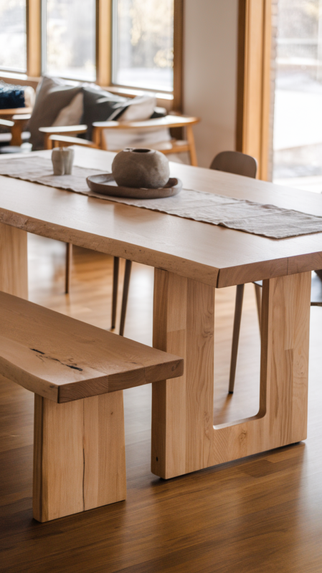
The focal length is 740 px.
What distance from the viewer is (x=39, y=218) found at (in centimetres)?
214

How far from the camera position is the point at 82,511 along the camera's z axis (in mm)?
1888

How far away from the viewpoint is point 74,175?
2852 mm

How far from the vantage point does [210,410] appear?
82.1 inches

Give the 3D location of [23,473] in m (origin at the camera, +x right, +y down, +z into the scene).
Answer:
(-0.39, 0.53, 2.07)

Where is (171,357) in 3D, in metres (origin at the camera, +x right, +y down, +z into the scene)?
(0.03, 0.18, 1.85)

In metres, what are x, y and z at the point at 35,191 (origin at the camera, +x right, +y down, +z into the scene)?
(-0.44, -0.33, 2.56)

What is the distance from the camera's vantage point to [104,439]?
6.16 ft

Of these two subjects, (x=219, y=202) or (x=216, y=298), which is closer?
(x=219, y=202)

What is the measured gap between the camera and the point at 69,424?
1811mm

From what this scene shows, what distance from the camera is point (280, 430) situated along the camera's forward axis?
223 centimetres

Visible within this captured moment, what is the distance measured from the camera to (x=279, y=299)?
2.12m

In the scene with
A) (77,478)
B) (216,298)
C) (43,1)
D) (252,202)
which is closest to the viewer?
(77,478)

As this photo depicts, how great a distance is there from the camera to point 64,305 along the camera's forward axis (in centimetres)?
359

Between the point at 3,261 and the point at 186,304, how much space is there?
1275 millimetres

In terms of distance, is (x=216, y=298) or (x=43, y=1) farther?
(x=43, y=1)

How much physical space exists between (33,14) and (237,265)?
21.4 ft

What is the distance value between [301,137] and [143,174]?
257 cm

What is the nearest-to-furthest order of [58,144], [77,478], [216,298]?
[77,478], [216,298], [58,144]

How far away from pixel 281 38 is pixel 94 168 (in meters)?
2.35

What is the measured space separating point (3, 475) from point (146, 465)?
0.41 m

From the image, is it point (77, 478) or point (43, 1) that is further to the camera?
point (43, 1)

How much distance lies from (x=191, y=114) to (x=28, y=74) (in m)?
2.87
